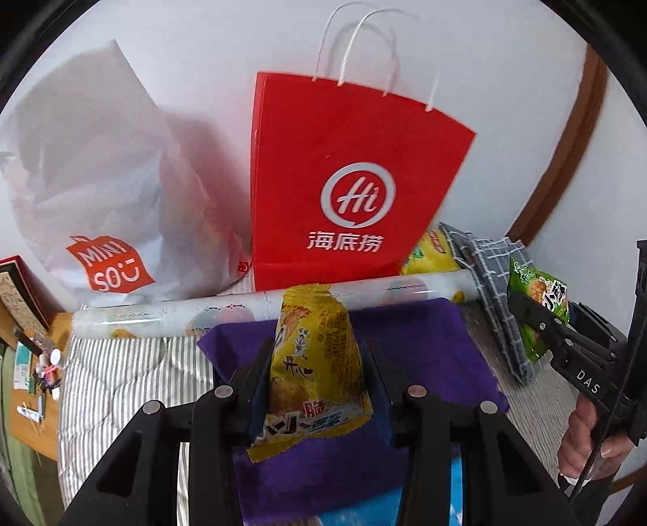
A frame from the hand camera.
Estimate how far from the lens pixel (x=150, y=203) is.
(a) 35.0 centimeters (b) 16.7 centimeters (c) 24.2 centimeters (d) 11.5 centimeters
b

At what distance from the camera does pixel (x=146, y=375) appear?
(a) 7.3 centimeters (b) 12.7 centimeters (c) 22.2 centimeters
c

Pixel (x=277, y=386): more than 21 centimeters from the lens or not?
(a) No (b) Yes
a

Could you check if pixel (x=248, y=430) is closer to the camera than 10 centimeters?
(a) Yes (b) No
a

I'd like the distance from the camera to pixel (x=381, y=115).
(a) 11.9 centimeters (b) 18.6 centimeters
b

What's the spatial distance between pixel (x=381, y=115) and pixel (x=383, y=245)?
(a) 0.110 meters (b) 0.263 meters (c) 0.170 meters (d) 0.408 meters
c

